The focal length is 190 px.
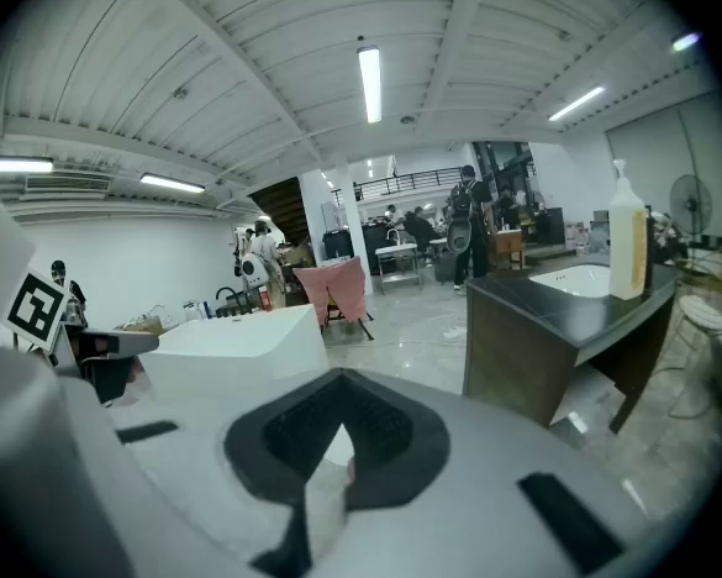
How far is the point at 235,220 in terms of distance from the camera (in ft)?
14.950

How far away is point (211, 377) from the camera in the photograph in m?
0.764

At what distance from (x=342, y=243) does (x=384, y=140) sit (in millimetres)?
2158

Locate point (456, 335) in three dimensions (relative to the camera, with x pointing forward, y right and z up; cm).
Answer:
(159.5, 86.2, -42.3)

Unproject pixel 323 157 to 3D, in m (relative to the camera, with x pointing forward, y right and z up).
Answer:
(2.971, -0.657, 2.453)

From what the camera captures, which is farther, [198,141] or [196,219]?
[196,219]

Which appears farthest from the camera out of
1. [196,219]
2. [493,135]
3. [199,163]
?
[196,219]

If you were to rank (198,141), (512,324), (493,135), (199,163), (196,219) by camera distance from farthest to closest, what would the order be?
(196,219)
(493,135)
(199,163)
(198,141)
(512,324)

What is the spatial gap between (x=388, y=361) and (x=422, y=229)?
10.502ft

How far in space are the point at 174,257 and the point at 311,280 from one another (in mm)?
3520

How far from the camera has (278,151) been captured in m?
2.540

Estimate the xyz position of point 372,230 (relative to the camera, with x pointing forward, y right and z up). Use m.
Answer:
(3.555, 0.225, 1.148)

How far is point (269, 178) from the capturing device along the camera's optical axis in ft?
10.110

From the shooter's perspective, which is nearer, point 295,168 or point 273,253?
point 273,253

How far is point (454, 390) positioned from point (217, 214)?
5.274 meters

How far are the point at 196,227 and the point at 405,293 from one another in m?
4.760

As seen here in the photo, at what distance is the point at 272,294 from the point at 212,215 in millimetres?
3066

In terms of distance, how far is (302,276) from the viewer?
159.3 centimetres

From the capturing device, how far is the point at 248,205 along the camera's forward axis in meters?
4.279

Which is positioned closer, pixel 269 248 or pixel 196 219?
pixel 269 248

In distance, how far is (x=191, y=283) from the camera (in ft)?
10.188

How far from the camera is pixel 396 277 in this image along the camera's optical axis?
10.970 ft

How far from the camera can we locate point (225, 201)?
10.665 ft
